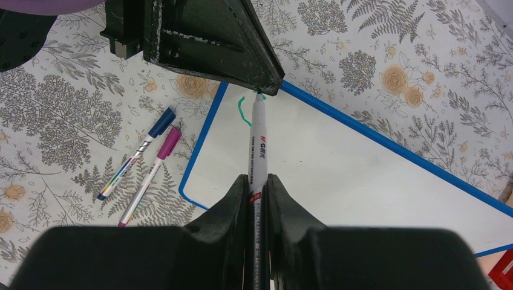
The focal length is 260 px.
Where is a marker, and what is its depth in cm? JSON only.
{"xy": [164, 121], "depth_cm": 32.3}
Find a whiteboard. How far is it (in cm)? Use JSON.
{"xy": [360, 186], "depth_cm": 24.2}
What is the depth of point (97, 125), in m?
0.320
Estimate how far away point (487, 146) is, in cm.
41.6
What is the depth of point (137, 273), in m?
0.031
